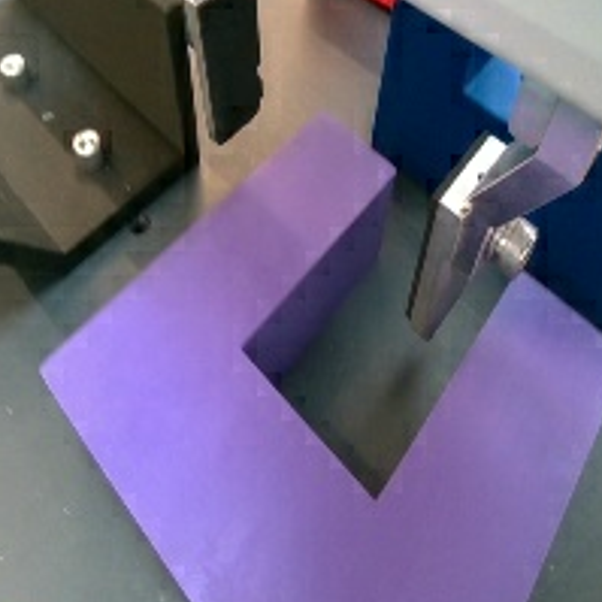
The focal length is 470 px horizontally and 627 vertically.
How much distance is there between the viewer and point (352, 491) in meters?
0.10

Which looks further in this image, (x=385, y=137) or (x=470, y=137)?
(x=385, y=137)

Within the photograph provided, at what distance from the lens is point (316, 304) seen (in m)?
0.14

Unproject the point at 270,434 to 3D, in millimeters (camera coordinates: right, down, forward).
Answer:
(-7, 22, 102)

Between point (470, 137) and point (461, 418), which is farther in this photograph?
point (470, 137)

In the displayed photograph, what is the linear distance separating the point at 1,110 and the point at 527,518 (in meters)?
0.20

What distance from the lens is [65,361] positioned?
0.351 feet

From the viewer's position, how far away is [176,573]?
88mm

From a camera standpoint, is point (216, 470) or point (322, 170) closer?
point (216, 470)

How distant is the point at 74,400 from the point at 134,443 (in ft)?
0.05

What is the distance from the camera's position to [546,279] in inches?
6.40

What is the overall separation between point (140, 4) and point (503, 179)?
11.5 centimetres

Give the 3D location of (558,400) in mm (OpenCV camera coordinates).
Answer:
(60, 17, 110)

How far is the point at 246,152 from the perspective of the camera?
0.18 metres

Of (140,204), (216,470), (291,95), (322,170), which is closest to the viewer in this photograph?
(216,470)

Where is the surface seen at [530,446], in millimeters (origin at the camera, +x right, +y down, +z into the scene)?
(51, 24, 104)

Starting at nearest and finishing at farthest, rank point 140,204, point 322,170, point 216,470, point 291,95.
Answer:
point 216,470 → point 322,170 → point 140,204 → point 291,95

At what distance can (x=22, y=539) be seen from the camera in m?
0.12

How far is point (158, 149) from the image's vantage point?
173 millimetres

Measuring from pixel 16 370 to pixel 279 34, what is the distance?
158mm

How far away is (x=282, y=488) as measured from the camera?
3.81 inches

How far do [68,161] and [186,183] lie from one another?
0.137 feet
